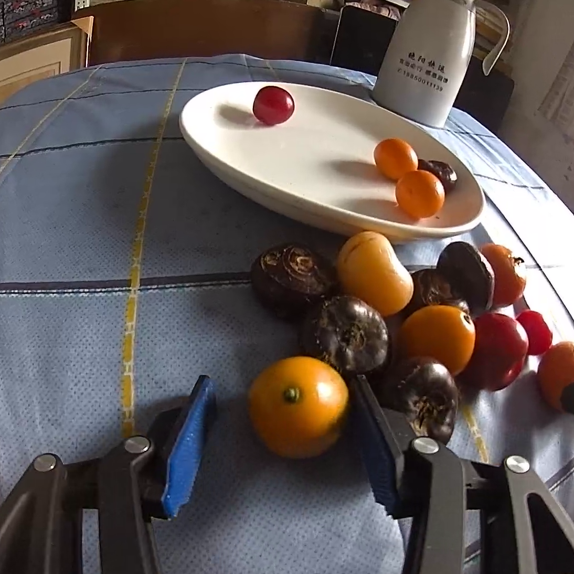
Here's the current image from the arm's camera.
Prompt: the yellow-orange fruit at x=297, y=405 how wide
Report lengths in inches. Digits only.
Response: 1.3

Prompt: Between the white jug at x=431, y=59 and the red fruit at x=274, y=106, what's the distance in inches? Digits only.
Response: 12.7

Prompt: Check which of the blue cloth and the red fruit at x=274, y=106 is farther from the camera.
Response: red fruit

